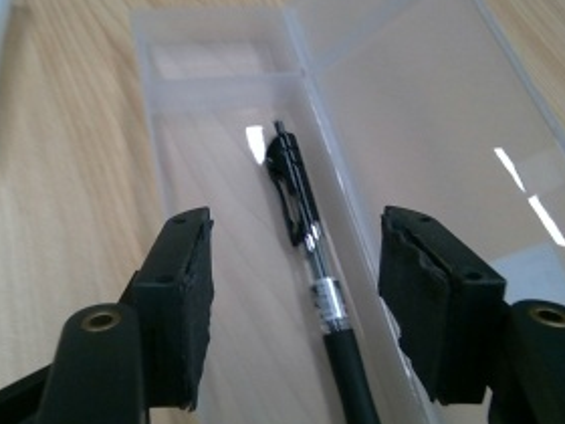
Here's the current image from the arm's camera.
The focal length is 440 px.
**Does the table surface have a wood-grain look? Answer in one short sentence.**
Yes, the table surface has a wood-grain look.

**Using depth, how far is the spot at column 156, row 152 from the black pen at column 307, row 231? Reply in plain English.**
Estimated: 7.3 cm.

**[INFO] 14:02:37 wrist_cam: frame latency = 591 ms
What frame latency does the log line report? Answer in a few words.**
591 ms

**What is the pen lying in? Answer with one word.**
Box

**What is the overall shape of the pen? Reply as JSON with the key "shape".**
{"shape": "long and thin"}

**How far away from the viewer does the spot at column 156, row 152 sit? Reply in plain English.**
Roughly 18.6 cm.

